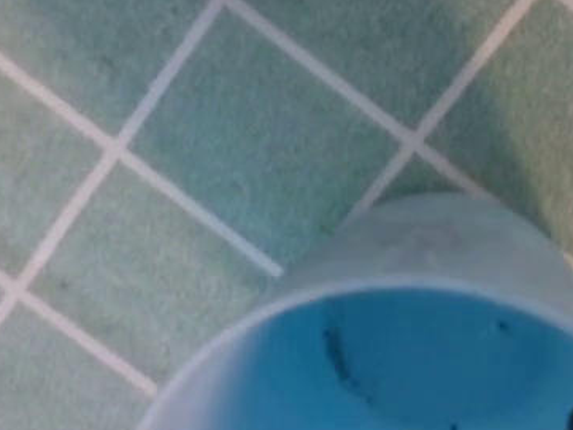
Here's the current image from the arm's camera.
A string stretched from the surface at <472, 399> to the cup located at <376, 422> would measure 23 mm.
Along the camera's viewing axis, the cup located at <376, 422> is 219 mm out.
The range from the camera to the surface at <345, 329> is 223 mm.
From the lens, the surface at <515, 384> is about 218 mm away.
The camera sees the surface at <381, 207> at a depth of 209 mm.
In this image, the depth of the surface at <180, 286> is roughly 230 mm.
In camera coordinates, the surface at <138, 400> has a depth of 238 mm.
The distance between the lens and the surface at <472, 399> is 221 mm.
